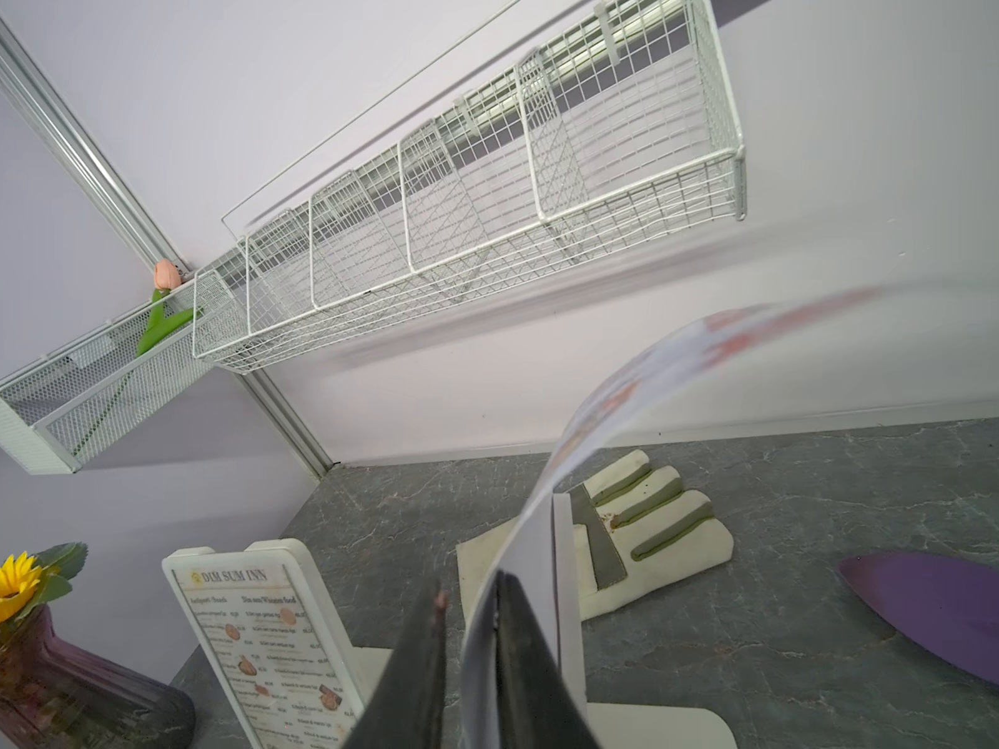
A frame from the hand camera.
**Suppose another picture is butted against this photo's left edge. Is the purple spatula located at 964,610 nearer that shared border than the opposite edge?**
no

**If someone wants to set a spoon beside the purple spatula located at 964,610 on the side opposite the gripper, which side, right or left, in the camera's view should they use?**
right

